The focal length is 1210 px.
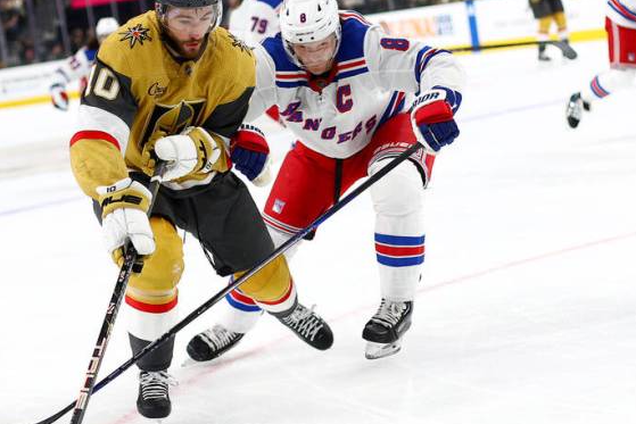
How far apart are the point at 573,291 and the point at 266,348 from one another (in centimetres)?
102

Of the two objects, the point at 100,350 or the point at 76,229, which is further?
the point at 76,229

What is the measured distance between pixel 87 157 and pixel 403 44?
107cm

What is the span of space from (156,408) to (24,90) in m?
16.4

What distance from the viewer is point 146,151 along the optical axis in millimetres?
3216

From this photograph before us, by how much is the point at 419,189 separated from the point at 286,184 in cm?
43

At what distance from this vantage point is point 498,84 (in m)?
11.2

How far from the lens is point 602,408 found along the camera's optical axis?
283 cm

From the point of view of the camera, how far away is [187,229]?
133 inches

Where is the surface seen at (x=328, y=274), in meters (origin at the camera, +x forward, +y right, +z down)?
(4.79, 0.04, 0.25)

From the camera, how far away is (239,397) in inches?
134

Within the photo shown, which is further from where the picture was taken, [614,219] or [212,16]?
[614,219]

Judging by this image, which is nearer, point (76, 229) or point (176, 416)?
point (176, 416)

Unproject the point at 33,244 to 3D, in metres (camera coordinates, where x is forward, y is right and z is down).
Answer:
(6.44, -1.49, 0.17)

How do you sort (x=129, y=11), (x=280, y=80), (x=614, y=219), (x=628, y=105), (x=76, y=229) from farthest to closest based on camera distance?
(x=129, y=11) → (x=628, y=105) → (x=76, y=229) → (x=614, y=219) → (x=280, y=80)

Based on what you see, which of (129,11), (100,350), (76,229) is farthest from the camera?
(129,11)

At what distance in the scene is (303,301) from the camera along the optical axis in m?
4.45

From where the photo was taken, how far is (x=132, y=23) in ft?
10.4

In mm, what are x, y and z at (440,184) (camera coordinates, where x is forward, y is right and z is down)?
(6556, 671, -149)

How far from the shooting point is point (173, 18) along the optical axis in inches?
120

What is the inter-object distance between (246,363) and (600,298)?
44.7 inches

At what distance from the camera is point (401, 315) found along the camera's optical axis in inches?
142

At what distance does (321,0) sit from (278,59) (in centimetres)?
26
